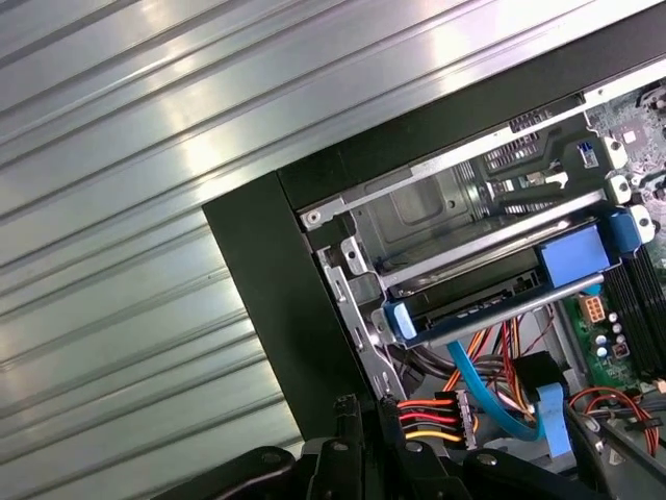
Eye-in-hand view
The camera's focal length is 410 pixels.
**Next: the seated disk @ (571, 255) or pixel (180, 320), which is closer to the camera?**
seated disk @ (571, 255)

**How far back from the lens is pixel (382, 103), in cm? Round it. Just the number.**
34

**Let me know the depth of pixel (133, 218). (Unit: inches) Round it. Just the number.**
14

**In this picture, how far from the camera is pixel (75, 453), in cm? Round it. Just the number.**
37

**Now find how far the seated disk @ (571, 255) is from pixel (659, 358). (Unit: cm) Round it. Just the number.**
22

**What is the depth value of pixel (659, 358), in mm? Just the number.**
325

